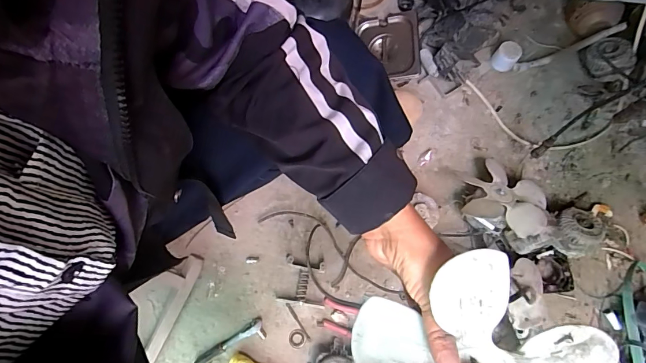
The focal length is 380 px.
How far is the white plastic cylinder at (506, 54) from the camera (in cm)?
86.0
